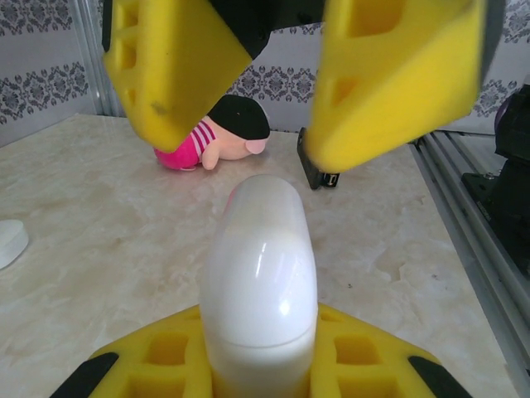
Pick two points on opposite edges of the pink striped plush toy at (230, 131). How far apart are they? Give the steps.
Actual size ~ 15.3 cm
Endpoints: (183, 169), (262, 108)
Size in pixels = sqrt((262 - 183)**2 + (169 - 108)**2) = 100 px
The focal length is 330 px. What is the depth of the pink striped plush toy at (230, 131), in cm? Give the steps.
Distance from the camera = focal length * actual size / size in pixels = 330 * 15.3 / 100 = 50.5 cm
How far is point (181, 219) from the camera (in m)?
0.390
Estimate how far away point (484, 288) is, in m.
0.306
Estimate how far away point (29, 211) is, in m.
0.397
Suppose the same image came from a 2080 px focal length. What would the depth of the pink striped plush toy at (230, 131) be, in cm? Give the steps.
Distance from the camera = focal length * actual size / size in pixels = 2080 * 15.3 / 100 = 318.2 cm
